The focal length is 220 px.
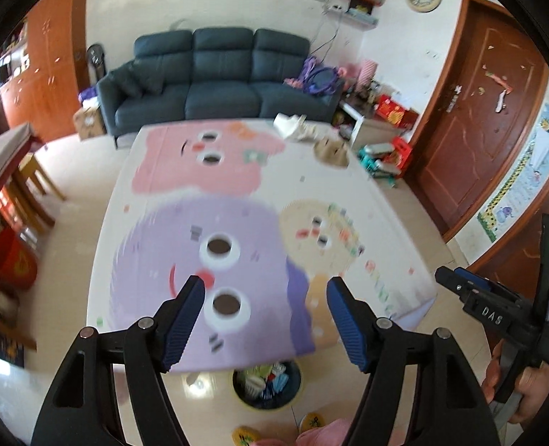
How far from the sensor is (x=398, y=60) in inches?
62.76

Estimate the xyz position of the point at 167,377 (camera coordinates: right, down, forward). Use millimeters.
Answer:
(-444, 657, 681)

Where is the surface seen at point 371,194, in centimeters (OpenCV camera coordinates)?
(26.1, -7.5, 55.2)

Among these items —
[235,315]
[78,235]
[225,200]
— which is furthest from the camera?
[78,235]

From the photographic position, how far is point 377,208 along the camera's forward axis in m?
0.52

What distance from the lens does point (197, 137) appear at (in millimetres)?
595

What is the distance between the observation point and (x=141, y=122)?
1.40 meters

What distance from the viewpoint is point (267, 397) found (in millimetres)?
611

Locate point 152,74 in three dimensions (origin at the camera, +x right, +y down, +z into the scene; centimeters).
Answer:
(-101.0, -124.3, 131.9)

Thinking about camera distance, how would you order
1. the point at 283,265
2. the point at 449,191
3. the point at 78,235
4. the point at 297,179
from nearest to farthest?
the point at 283,265, the point at 297,179, the point at 78,235, the point at 449,191

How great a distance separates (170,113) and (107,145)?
2.633ft

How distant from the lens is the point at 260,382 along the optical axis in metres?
0.64

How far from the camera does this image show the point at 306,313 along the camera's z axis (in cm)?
33.0

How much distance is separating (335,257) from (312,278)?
0.07m

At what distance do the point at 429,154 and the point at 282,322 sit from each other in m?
2.28

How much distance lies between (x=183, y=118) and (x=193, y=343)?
1.71 m

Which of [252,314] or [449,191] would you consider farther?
[449,191]

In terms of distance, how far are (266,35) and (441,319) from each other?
281.9 cm

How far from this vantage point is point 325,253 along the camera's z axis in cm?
41.0

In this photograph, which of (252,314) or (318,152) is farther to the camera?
(318,152)

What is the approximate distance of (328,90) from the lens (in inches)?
65.66

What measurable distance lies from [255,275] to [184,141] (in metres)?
0.45
